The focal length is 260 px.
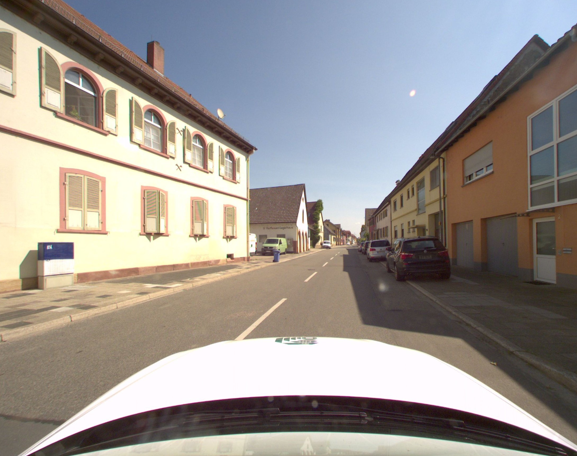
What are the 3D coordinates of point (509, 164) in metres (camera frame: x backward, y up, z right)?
(-9.42, 2.28, 8.14)

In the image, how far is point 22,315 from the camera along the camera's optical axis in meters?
4.98

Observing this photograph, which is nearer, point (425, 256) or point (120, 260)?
point (425, 256)

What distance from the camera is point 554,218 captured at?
7.39 meters

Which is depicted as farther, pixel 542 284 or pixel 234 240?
pixel 234 240

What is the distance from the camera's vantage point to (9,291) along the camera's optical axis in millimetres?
7180

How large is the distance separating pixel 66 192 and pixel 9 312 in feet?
15.5

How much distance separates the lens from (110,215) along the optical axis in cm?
988

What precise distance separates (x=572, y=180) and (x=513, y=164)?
2.48 metres

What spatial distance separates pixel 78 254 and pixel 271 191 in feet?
104

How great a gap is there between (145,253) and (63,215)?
327 centimetres

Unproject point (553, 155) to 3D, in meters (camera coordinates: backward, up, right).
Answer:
(-7.43, 2.07, 7.70)

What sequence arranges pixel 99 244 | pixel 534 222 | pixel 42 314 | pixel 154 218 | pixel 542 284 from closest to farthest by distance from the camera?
1. pixel 42 314
2. pixel 542 284
3. pixel 534 222
4. pixel 99 244
5. pixel 154 218

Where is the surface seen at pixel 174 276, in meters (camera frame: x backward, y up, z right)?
(-10.61, -2.00, -4.74)

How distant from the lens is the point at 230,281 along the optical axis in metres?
9.94

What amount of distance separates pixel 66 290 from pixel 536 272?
14.6 metres

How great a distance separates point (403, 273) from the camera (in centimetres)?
921

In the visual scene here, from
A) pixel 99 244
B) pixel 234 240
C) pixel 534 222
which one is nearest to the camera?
pixel 534 222

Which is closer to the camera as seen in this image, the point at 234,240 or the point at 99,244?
the point at 99,244

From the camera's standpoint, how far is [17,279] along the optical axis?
24.2 feet

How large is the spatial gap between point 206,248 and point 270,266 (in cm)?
398

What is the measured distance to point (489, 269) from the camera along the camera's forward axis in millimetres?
11041

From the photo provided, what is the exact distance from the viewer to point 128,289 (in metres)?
7.66
